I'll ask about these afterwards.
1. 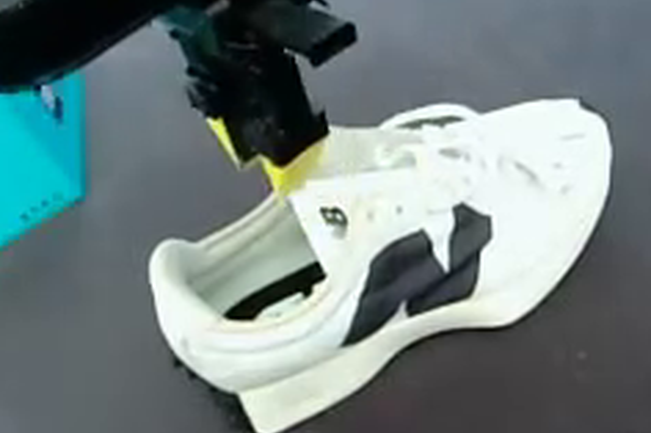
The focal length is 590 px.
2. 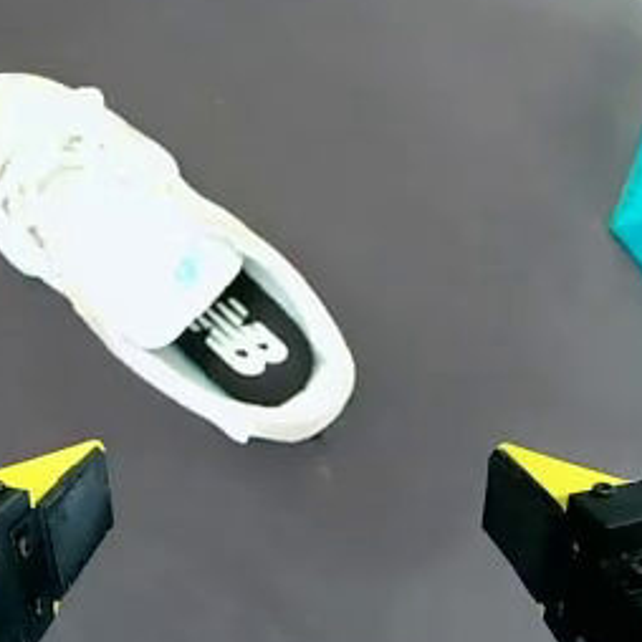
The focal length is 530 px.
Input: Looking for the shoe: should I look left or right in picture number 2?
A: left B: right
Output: A
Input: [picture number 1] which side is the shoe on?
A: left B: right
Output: B
